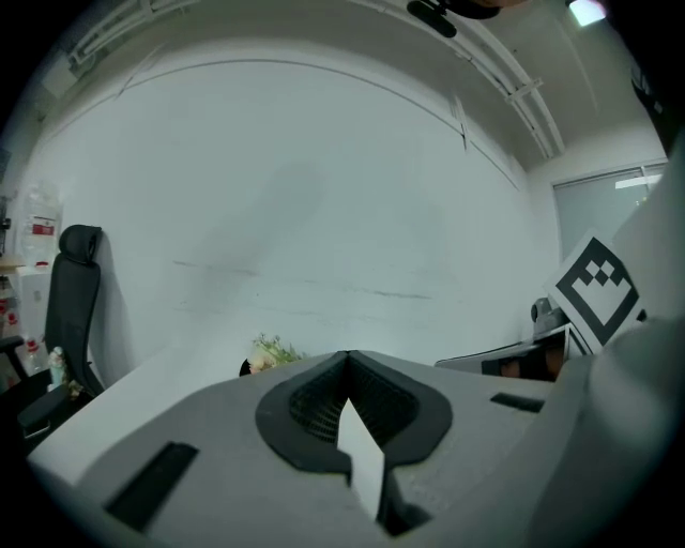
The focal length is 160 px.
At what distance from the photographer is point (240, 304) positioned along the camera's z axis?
477 mm

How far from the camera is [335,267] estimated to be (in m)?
0.566

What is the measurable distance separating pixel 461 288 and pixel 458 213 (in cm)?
39.8

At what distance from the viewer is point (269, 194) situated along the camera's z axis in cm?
49.1

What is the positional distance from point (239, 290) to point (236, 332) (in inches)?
5.72

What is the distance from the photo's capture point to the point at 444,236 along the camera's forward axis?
69.7 cm

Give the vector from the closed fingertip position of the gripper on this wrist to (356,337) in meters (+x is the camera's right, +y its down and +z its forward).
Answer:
(0.043, 0.196, 0.485)

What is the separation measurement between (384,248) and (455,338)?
2.160ft

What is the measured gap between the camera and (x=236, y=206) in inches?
18.15

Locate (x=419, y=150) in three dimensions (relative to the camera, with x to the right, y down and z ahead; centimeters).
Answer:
(37.4, -61.2, 64.6)

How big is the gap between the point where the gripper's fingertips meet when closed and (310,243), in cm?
47.1

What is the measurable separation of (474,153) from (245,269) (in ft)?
4.900

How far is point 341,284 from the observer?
57.4 centimetres

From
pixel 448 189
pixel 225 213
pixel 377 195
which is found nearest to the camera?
pixel 225 213

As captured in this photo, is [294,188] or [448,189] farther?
[448,189]

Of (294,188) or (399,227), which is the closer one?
(294,188)

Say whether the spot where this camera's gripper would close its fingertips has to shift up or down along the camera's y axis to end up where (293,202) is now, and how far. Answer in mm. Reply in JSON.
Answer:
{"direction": "up", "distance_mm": 295}

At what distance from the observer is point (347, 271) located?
1.897ft

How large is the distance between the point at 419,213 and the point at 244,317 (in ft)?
2.622

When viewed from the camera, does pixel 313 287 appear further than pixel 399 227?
No

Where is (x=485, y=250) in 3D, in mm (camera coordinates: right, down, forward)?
(862, -135, 794)

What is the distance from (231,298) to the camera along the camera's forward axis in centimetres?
46.9

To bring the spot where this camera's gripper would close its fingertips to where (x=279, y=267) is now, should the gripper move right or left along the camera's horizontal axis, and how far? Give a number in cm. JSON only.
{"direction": "left", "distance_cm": 21.9}

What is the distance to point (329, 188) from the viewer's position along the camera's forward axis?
0.546 meters

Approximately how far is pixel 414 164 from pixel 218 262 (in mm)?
905

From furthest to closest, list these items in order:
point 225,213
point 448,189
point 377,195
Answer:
1. point 448,189
2. point 377,195
3. point 225,213

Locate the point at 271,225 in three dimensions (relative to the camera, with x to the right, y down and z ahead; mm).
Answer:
(-240, -159, 499)
